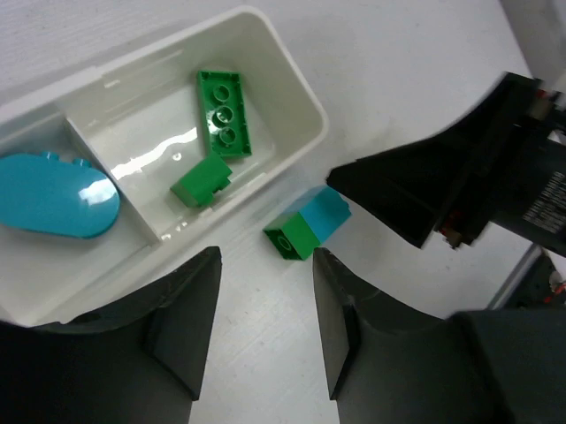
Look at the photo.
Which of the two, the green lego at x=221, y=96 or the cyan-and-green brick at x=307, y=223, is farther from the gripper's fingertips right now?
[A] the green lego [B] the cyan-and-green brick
[A]
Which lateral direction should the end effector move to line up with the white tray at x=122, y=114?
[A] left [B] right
[A]
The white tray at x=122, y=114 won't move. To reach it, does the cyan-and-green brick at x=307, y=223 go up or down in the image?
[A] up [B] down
[A]
